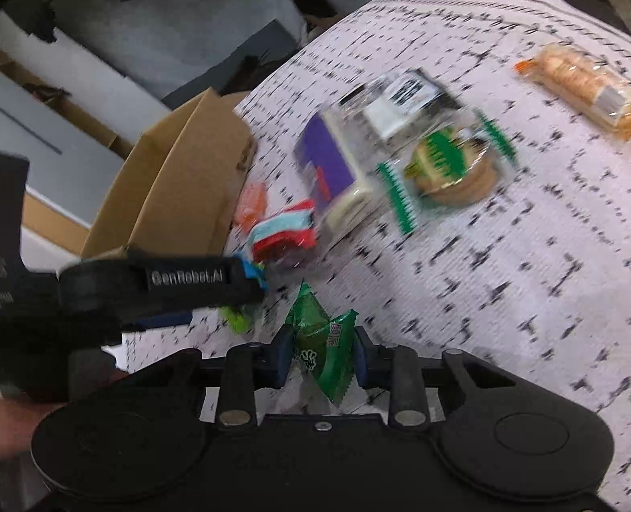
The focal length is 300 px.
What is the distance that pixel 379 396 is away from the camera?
0.450 feet

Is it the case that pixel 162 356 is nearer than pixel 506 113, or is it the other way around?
pixel 506 113

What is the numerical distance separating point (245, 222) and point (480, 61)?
25.5 centimetres

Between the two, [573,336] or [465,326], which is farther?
[465,326]

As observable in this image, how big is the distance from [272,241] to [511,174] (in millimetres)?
151

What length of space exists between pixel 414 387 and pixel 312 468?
0.036 m

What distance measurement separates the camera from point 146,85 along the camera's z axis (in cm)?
138.8

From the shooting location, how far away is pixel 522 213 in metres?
0.126

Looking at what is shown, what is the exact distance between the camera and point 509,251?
125 millimetres

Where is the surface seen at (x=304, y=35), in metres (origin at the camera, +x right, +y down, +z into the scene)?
(-0.080, -1.412, 1.525)

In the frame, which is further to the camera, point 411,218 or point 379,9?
point 379,9

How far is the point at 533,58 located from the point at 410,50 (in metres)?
0.134

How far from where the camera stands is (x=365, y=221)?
0.625 ft

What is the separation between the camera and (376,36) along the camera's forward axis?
291 mm

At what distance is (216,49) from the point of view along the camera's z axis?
1.433 meters

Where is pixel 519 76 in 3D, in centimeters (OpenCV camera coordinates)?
(15.1, -13.5, 15.2)

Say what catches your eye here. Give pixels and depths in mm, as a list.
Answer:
- dark green packet (321, 344): 127 mm

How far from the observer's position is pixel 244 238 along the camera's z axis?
0.905ft
